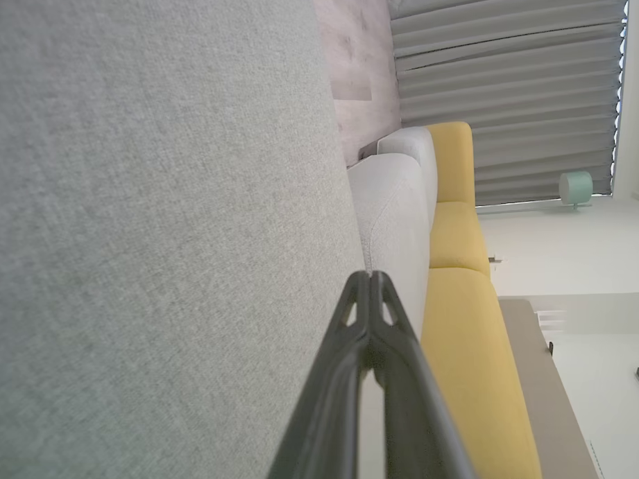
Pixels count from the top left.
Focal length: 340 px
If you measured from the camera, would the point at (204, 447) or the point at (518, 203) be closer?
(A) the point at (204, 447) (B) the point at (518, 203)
(A) the point at (204, 447)
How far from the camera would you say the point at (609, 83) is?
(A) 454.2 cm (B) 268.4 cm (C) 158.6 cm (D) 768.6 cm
(B) 268.4 cm
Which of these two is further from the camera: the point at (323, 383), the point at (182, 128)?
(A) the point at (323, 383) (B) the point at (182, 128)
(B) the point at (182, 128)
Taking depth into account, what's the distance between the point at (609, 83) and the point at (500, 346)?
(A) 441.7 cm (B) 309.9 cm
(B) 309.9 cm
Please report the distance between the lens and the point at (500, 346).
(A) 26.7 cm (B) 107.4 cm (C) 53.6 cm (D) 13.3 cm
(B) 107.4 cm
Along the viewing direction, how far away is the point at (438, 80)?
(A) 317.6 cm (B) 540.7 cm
(A) 317.6 cm
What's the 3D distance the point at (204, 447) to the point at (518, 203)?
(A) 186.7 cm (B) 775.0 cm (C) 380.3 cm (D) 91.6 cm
(C) 380.3 cm
